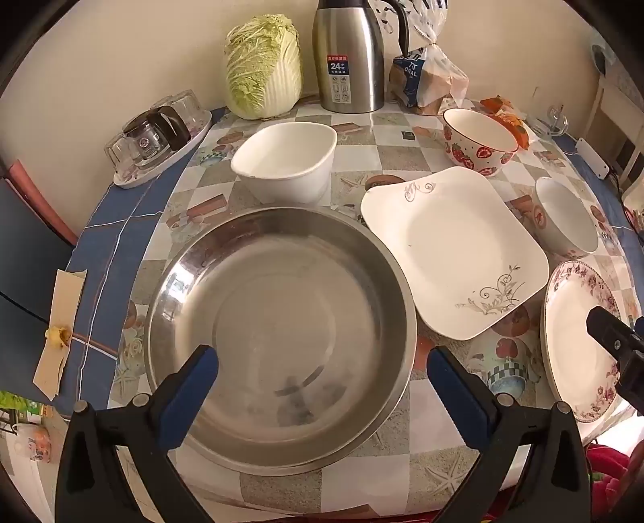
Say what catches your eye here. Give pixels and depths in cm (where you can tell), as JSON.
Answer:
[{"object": "white rectangular bowl", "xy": [286, 161], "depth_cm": 30.0}, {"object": "square white plate", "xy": [451, 250], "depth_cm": 21.7}, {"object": "steel thermos jug", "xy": [348, 60]}, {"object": "wide steel basin", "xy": [282, 334], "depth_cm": 20.5}, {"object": "cabbage", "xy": [264, 66]}]

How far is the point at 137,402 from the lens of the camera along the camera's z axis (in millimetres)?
58

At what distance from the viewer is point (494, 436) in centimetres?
4.7

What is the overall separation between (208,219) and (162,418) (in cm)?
26.9

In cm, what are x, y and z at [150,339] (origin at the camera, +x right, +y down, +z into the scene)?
(-15.5, 5.8, 18.1)

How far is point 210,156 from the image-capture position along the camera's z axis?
0.355 meters

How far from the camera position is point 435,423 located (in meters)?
0.153

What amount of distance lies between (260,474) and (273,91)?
0.487 meters

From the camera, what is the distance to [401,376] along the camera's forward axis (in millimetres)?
148

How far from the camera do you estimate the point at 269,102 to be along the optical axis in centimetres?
34.0

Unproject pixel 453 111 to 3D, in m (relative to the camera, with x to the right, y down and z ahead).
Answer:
(0.189, -0.237, 0.257)

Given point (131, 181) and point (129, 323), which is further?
point (131, 181)

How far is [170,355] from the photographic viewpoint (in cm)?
19.2

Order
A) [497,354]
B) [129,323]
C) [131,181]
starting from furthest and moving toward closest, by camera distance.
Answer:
1. [131,181]
2. [129,323]
3. [497,354]

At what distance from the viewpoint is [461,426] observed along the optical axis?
0.221 feet

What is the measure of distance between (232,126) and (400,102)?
0.337 m

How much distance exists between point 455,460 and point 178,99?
705mm

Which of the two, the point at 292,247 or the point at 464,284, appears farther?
the point at 292,247
